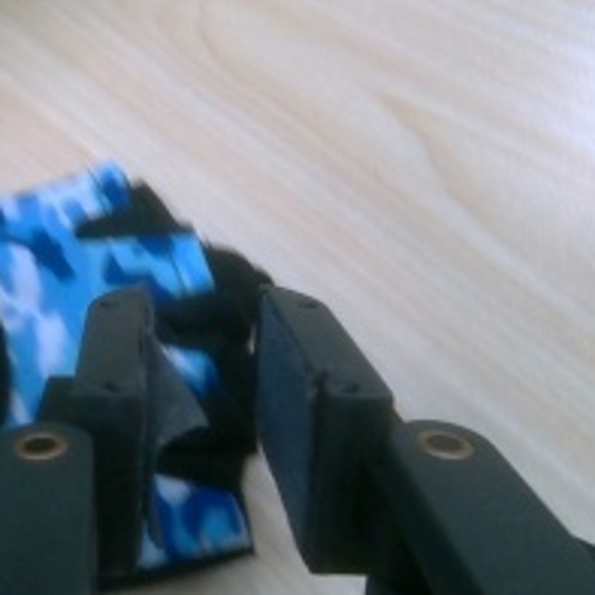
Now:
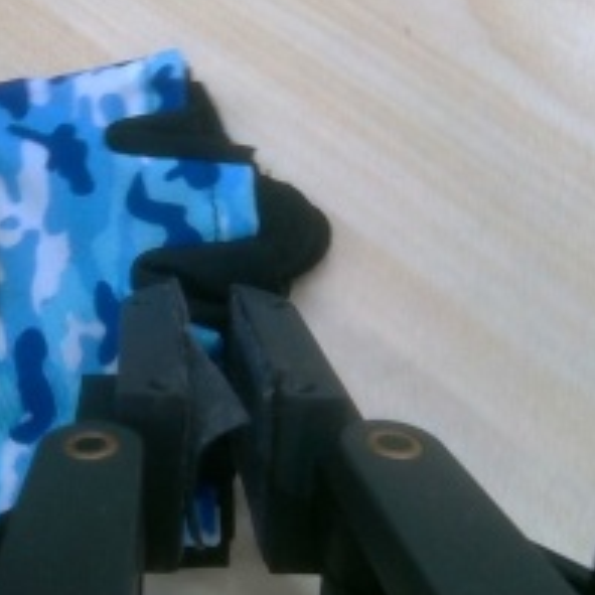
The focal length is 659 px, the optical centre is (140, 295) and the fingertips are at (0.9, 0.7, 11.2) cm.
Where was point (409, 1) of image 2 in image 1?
[378, 148]
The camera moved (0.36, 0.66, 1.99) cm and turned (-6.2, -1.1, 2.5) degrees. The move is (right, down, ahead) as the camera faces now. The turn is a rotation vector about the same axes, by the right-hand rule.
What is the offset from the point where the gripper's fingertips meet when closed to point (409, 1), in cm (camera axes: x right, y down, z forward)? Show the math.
Same point in image 1: (378, 148)
Lens distortion: small
Corrected for the turn = (378, 148) rotated by (6.2, 1.1, -2.5) degrees = (392, 59)
Shift in y = 59 − 1 = 58 px
Pixels from centre = 59 − 295 = -236 px
Depth = (focal length × move down − pixels from centre × move ahead) / shift = (659 × 0.66 − (-236) × 1.99) / 58 = (434.94 − (-469.64)) / 58 = 904.58 / 58 = 15.6 cm
Right of the camera = (x − centre x) × depth / focal length = (409 − 140) × 15.6 / 659 = 6.4 cm
Down from the camera = (y − centre y) × depth / focal length = (1 − 295) × 15.6 / 659 = -7.0 cm
From the fingertips = (right, down, depth) − fingertips = (6.4, -7.0, 15.6) − (0.9, 0.7, 11.2) = (5.5, -7.7, 4.4) cm
Between the fingers? no
